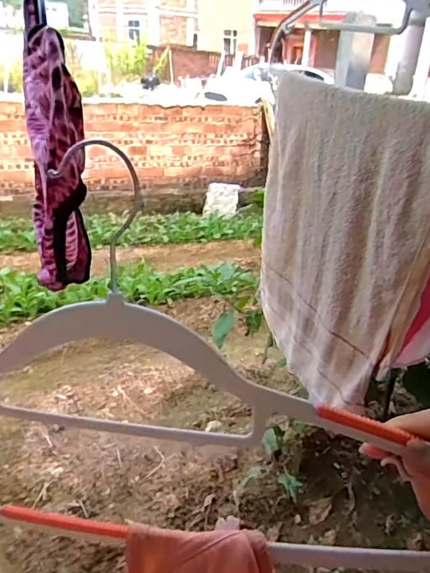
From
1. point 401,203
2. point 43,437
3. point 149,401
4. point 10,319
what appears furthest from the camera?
point 10,319

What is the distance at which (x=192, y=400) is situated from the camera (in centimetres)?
219.8

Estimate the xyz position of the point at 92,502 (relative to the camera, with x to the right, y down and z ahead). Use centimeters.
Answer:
(-41.9, 74.0, 169.7)

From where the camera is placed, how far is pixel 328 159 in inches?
22.60

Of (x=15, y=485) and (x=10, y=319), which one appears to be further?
(x=10, y=319)

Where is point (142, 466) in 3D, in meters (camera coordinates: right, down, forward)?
(-0.267, 0.670, 1.843)

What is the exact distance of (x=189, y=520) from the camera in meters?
1.686

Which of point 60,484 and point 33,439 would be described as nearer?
point 60,484

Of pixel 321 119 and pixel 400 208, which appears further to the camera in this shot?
pixel 321 119

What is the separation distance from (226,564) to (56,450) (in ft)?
5.906

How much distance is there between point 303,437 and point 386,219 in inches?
60.53

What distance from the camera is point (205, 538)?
266mm

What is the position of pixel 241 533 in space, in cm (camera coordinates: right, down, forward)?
(1.5, 13.4, 26.6)

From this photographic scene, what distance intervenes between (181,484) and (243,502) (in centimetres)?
23.5

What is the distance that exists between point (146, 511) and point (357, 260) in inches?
57.25

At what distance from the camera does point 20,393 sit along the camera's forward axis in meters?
2.348

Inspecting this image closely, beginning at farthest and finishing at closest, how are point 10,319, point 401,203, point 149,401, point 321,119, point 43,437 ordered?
point 10,319 > point 149,401 > point 43,437 > point 321,119 > point 401,203

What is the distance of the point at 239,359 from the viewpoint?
8.512ft

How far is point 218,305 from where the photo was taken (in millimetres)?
2789

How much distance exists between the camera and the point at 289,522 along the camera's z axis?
5.792ft

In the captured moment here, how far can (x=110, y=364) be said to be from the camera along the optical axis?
254.9cm

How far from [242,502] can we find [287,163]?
1463 mm

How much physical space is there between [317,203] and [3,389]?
2.183 metres
